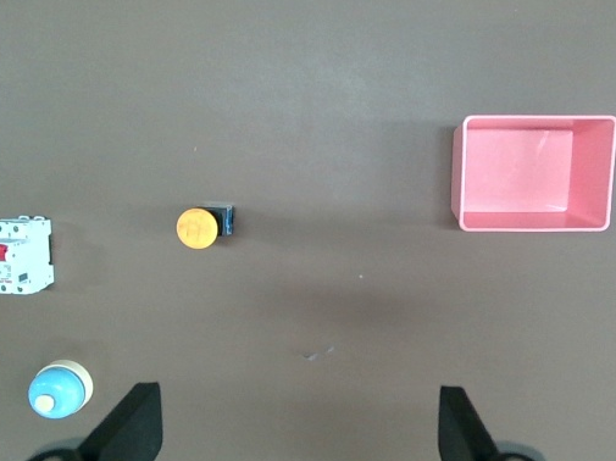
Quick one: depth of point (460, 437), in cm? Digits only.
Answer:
12.0
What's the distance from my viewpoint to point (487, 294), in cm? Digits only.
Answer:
52.5
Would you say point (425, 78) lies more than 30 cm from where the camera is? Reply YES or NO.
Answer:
YES
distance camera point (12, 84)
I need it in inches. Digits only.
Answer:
20.6
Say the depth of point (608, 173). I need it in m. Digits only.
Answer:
0.433
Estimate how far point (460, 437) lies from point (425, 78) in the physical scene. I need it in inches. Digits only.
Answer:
17.2
